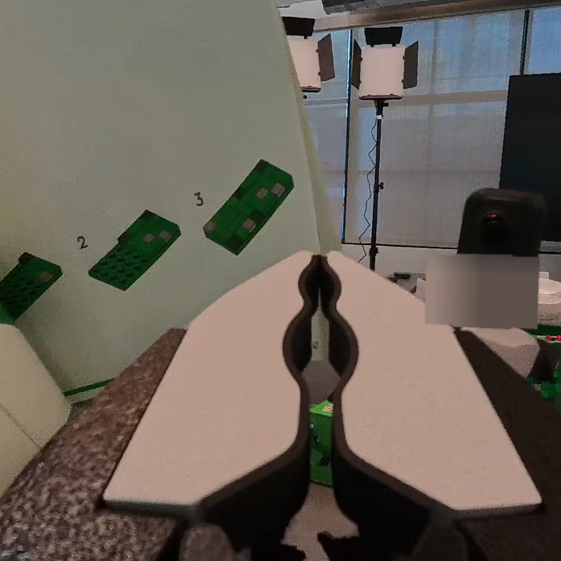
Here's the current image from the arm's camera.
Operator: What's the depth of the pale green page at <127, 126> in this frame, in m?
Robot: ~0.183 m
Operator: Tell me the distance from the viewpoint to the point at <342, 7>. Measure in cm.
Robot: ~359.7 cm
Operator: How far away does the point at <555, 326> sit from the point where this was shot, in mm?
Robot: ~623 mm
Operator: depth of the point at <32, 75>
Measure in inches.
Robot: ~7.5 in
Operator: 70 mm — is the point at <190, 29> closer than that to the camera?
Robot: no
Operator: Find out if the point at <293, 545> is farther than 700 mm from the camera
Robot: no
